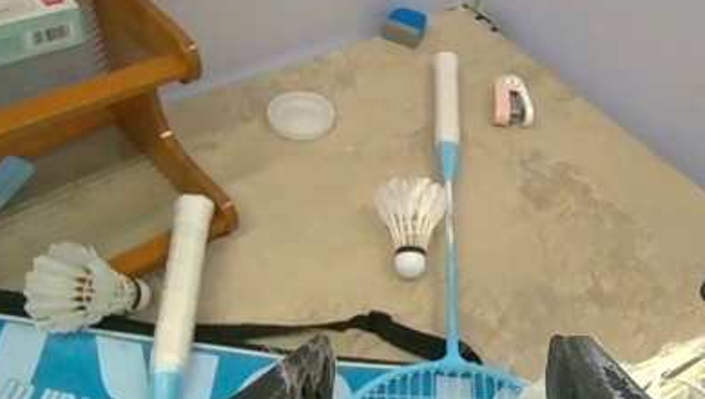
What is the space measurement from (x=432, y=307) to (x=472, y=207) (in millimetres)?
130

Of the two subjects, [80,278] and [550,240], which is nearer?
[80,278]

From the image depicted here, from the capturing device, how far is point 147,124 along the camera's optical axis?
0.728 metres

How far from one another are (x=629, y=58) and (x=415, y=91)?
0.249 m

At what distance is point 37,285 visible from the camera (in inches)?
23.29

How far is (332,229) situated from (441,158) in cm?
13.2

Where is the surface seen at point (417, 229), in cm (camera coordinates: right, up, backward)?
(5.9, -2.6, -68.2)

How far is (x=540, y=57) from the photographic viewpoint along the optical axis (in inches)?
38.57

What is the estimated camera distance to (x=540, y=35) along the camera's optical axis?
0.966 metres

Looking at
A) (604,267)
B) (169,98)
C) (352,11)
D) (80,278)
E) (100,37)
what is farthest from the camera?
(352,11)

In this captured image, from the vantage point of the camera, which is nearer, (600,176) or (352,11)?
(600,176)

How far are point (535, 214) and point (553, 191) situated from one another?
0.042m

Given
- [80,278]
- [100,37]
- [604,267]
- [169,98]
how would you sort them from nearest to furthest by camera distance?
[80,278] < [100,37] < [604,267] < [169,98]

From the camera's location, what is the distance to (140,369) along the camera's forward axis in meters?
0.583

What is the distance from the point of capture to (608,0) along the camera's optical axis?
85.8 centimetres

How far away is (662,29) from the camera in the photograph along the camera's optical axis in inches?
31.77

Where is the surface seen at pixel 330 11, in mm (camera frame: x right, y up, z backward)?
(-19, 207, -886)

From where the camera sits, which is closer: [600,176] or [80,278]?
[80,278]

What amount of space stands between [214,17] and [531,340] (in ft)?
1.428

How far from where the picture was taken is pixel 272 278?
0.672 meters

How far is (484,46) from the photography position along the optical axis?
946 millimetres

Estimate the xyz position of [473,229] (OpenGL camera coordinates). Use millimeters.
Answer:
(116, -28, -729)

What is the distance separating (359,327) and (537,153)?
0.300m
